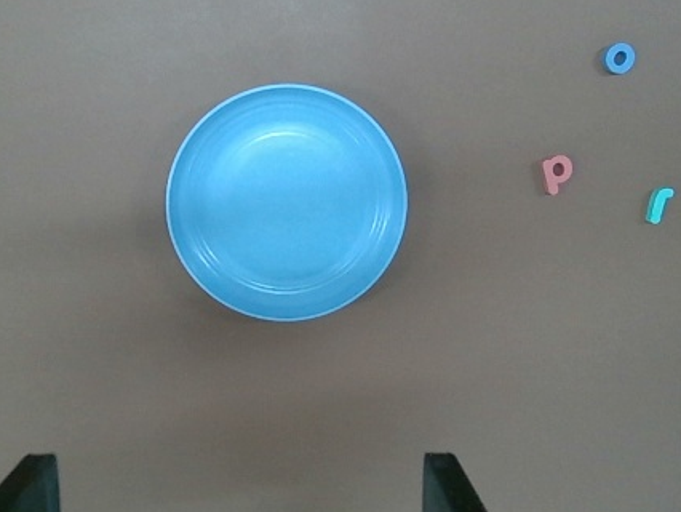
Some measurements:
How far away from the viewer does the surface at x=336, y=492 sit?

It's 61.2 centimeters away.

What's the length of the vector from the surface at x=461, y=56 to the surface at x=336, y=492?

Somewhere around 41.8 centimeters.

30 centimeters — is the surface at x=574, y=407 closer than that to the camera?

No.

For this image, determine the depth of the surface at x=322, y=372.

The depth is 57.5 centimeters.

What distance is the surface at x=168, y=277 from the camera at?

About 53.1 centimeters from the camera.

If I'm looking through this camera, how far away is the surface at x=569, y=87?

That's 54.0 centimeters.

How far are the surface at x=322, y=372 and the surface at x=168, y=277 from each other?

My estimate is 16.5 centimeters.

